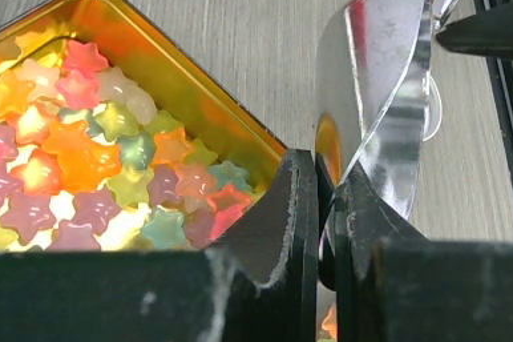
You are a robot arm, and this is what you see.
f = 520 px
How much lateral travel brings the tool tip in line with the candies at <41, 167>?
Roughly 12.5 cm left.
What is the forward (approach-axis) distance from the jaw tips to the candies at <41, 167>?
Estimated 4.3 cm.
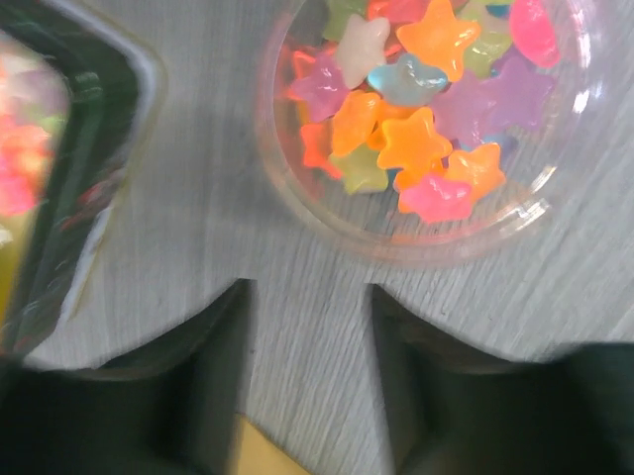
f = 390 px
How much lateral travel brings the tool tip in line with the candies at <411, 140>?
Roughly 3.1 cm right.
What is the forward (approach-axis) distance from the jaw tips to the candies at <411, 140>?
Estimated 1.5 cm.
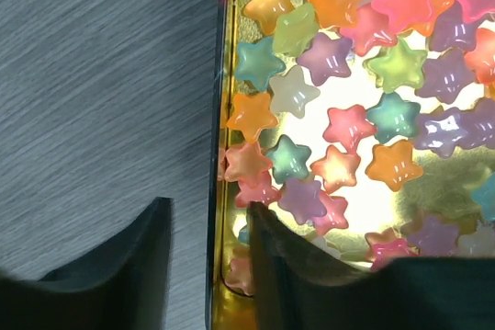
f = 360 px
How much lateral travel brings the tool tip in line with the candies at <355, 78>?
Roughly 5.8 cm right.
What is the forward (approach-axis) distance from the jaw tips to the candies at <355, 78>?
Estimated 3.4 cm.
